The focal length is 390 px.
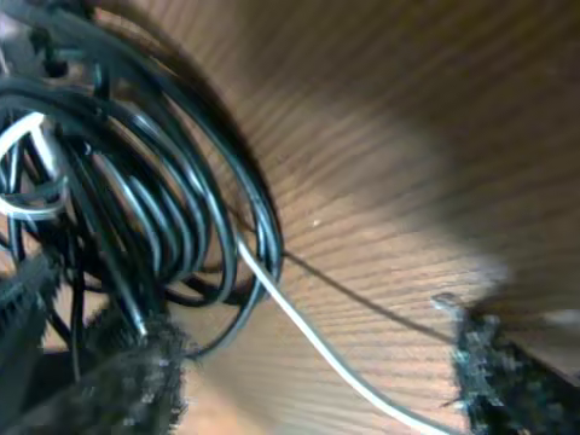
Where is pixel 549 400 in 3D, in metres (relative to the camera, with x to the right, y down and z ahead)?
(0.043, 0.030, 0.062)

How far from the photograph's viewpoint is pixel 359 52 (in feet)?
0.24

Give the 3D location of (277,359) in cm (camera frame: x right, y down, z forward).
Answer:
(-0.5, 6.4, 17.7)

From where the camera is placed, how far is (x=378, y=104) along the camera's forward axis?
0.255ft

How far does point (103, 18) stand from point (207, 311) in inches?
5.18

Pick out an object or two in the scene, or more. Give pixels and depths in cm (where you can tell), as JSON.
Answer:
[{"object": "black cables", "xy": [169, 207]}, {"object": "white cable", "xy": [272, 290]}, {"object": "wooden table", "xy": [473, 144], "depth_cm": 7.0}]

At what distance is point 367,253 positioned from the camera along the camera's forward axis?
10.3 centimetres

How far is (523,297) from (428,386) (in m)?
0.05

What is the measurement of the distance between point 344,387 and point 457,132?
0.379 ft

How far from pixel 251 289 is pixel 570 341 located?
0.10m

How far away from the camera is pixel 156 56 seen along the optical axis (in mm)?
114

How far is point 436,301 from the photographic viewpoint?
3.81 inches

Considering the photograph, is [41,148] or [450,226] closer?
[450,226]

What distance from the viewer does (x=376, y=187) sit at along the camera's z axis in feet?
0.29

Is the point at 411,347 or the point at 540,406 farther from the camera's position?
the point at 411,347

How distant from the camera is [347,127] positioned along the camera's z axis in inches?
3.37

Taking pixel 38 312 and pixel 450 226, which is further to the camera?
pixel 38 312

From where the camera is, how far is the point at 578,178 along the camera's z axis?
0.06 metres
